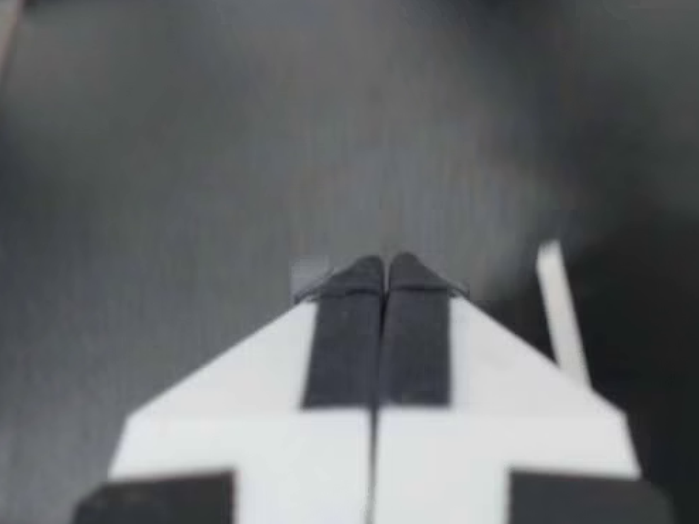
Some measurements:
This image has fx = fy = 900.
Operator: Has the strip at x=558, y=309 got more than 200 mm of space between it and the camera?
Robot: yes
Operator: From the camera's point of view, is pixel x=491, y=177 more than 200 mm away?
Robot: yes
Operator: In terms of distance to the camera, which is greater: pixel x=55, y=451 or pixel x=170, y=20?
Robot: pixel x=170, y=20
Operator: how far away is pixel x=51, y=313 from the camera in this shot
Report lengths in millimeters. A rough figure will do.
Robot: 463
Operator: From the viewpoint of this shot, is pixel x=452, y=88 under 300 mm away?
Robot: no
